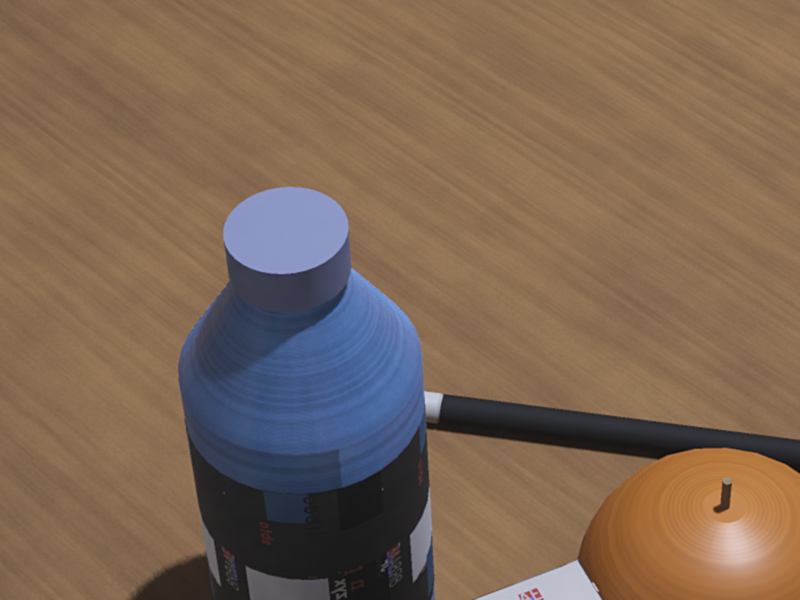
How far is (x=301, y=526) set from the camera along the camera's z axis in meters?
0.588

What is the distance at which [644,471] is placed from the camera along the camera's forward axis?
0.619 m

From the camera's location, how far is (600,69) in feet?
2.717

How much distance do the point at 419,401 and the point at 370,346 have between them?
26 mm

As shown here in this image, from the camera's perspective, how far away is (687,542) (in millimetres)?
591

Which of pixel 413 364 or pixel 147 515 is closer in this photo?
pixel 413 364

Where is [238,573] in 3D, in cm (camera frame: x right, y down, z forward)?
(-4.2, 7.2, 61.3)

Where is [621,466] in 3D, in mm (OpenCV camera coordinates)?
(66, 50, 699)

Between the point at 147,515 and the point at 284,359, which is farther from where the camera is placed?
the point at 147,515

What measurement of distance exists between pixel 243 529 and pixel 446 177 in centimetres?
22.7

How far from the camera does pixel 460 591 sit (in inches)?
26.32

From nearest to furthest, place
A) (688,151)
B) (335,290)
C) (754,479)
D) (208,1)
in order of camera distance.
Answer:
(335,290) < (754,479) < (688,151) < (208,1)

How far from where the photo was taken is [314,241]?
1.817ft

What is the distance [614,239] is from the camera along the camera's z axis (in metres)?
0.767

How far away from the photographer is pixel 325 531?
0.590 meters

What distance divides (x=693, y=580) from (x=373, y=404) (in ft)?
0.306

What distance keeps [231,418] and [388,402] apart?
39 mm
